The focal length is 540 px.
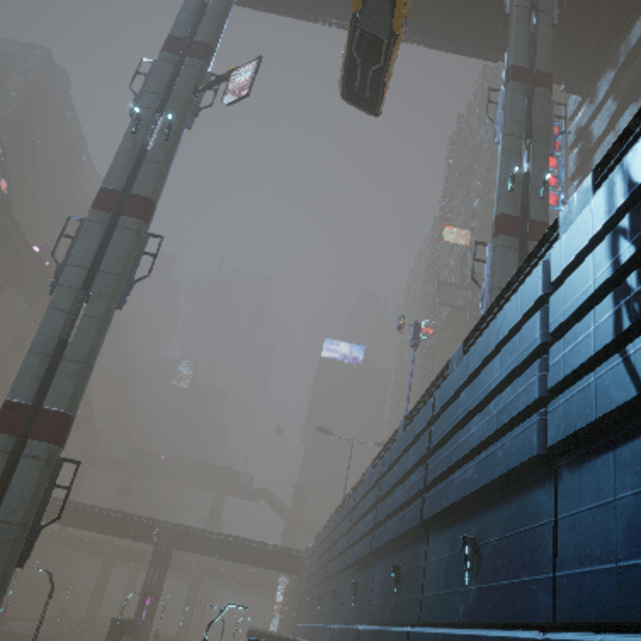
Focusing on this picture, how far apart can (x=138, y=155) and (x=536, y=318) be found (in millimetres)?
18037

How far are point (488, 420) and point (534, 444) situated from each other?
2136 millimetres

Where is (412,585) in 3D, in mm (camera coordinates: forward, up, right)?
(12877, -6697, 2309)

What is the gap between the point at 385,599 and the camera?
49.8 ft

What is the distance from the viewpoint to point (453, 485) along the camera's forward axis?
11174 millimetres

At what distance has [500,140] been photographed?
25897 millimetres

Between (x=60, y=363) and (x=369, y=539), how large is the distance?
40.1 ft

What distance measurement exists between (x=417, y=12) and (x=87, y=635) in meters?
76.4

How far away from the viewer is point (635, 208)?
717 cm

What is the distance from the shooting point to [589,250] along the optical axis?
27.0 ft

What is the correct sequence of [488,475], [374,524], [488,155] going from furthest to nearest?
1. [488,155]
2. [374,524]
3. [488,475]

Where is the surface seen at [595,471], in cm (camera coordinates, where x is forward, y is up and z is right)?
(664, -191, 340)

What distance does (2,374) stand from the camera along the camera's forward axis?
237ft

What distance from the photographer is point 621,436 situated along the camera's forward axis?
6.36 metres

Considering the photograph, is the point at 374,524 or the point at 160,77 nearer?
the point at 374,524

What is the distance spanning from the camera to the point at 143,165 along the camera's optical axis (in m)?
22.3

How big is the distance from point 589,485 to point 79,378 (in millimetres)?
15572

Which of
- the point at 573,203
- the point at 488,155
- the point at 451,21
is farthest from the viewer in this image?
the point at 488,155

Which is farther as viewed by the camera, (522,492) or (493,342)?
(493,342)

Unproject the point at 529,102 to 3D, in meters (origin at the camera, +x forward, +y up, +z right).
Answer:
(26.57, 9.44, 9.33)

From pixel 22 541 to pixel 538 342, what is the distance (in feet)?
49.0

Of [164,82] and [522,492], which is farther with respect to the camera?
[164,82]

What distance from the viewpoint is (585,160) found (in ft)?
129
